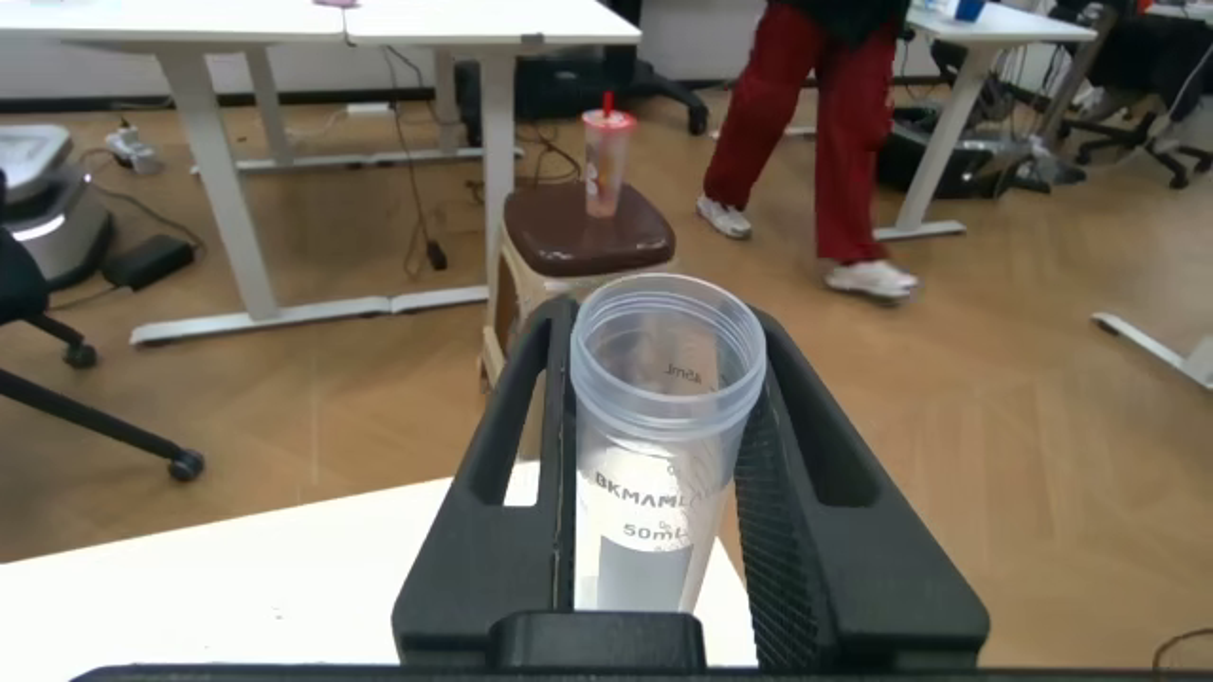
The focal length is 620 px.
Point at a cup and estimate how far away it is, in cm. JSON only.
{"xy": [609, 124], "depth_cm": 103.0}
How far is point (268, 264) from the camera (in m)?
1.74
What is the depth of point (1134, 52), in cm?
267.1
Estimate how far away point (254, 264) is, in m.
1.40
